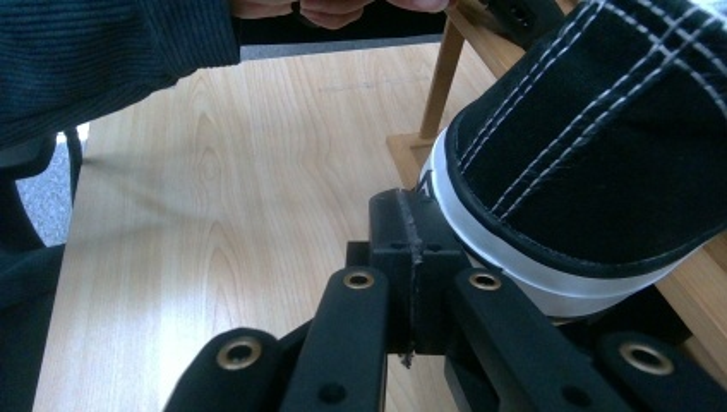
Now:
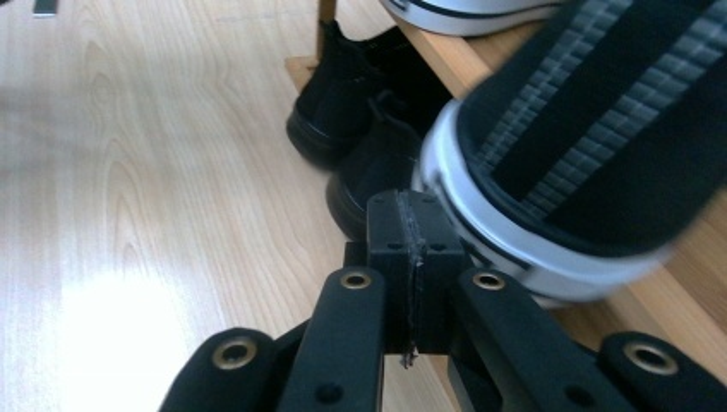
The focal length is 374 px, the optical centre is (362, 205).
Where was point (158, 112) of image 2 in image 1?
[259, 192]
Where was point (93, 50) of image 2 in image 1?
[204, 123]
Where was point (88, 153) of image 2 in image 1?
[192, 236]
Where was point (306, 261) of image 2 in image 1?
[406, 387]
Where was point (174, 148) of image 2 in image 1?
[273, 235]
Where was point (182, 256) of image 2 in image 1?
hidden
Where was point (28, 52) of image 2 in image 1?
[149, 124]
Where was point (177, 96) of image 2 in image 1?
[278, 175]
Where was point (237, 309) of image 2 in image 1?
out of view
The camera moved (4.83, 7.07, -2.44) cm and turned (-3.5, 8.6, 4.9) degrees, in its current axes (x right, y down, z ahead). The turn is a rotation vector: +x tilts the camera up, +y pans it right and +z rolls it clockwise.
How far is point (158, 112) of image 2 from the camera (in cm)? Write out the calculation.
In image 1: (259, 192)
Lens distortion: small
Corrected for the turn = (259, 192) rotated by (3.5, -8.6, -4.9) degrees = (193, 180)
Disparity in y = 180 - 112 = 68 px
Pixels from centre = 180 - 205 = -25 px
Depth = (focal length * move down - pixels from centre * move ahead) / disparity = (374 * 7.07 - (-25) * (-2.44)) / 68 = (2644.18 - 61) / 68 = 2583.18 / 68 = 38.0 cm
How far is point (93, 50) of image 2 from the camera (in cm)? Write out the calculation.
In image 1: (204, 123)
Lens distortion: small
Corrected for the turn = (204, 123) rotated by (3.5, -8.6, -4.9) degrees = (121, 109)
Disparity in y = 109 - 50 = 59 px
Pixels from centre = 109 - 205 = -96 px
Depth = (focal length * move down - pixels from centre * move ahead) / disparity = (374 * 7.07 - (-96) * (-2.44)) / 59 = (2644.18 - 234.24) / 59 = 2409.94 / 59 = 40.8 cm
